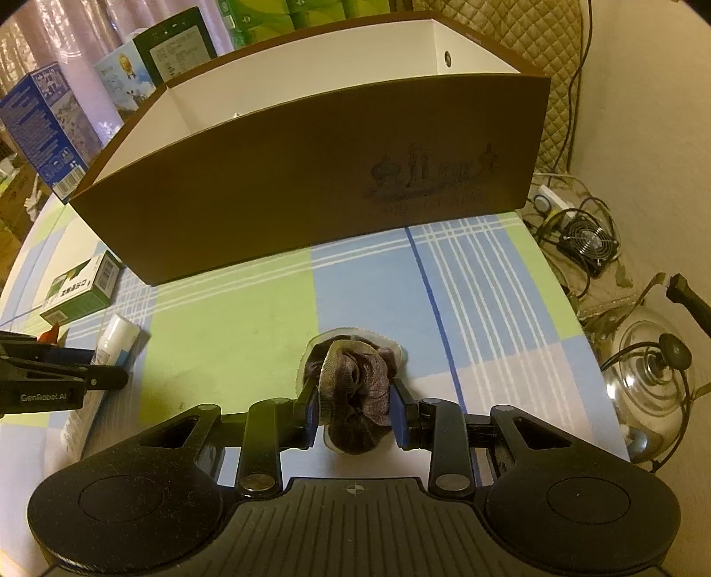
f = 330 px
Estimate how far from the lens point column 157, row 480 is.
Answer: Roughly 51 millimeters.
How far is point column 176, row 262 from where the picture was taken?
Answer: Maybe 242 millimeters.
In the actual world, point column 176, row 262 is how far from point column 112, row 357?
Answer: The distance is about 94 millimeters.
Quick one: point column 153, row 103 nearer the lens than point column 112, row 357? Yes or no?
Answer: no
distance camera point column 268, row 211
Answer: Close to 214 millimeters.
